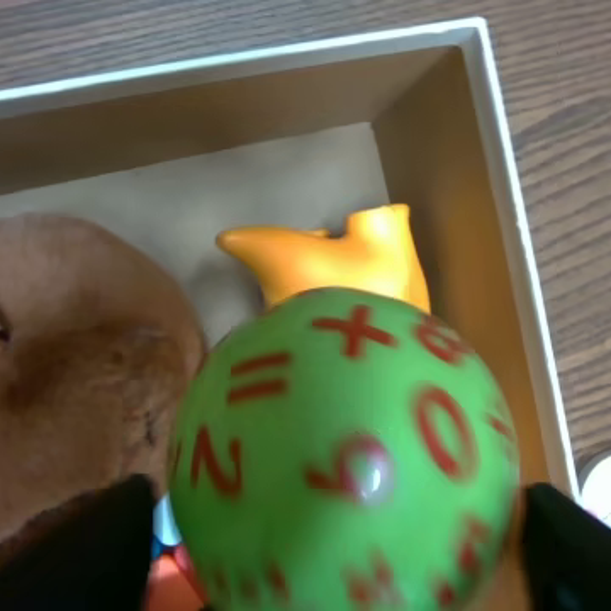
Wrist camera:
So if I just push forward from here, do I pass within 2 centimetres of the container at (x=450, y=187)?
No.

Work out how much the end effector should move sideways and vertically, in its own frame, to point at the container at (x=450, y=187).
Right 1.5 inches, up 1.0 inches.

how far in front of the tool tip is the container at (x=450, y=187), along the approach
Around 4.6 inches.

